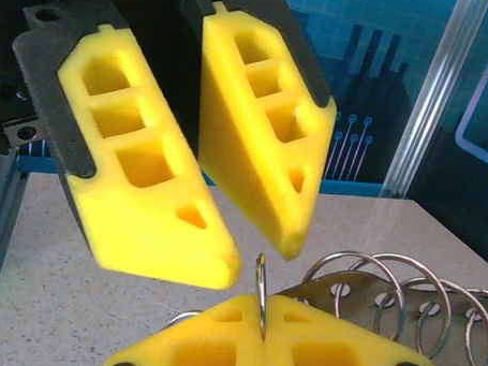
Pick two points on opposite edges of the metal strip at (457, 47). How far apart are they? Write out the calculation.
Actual span ≈ 5.3 cm
Opposite edges: (441, 40), (467, 51)
Span in pixels = √((467 - 441)² + (51 - 40)²) = 28 px
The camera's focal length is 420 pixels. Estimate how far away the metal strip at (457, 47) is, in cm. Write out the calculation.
Depth = focal length · actual span / span in pixels = 420 · 5.3 / 28 = 79.5 cm
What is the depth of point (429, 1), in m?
0.761
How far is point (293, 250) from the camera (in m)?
0.101
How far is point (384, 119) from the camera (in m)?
0.843
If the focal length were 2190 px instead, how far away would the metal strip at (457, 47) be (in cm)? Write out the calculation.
Depth = focal length · actual span / span in pixels = 2190 · 5.3 / 28 = 414.5 cm
